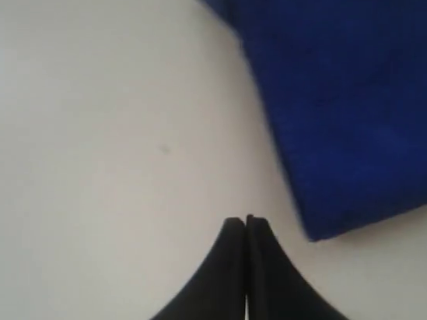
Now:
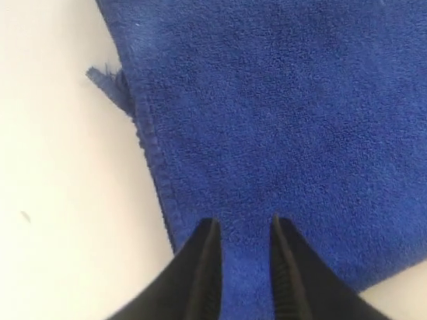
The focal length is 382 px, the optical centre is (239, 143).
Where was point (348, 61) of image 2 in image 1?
out of view
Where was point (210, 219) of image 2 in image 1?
on the gripper
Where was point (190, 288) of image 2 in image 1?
on the gripper
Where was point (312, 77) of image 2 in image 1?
out of view
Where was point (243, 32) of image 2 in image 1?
out of view
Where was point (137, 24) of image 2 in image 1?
out of view
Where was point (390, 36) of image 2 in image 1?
out of view
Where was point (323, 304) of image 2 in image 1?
on the gripper
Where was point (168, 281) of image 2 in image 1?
on the gripper
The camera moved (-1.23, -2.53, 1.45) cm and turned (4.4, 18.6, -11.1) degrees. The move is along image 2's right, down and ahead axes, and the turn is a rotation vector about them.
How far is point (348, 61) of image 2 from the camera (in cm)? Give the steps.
Same point in image 1: out of view, so can't triangulate
Estimated depth: about 19.6 cm
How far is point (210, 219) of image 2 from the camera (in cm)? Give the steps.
Same point in image 1: it moves with the camera, so can't triangulate
Estimated depth: about 11.3 cm
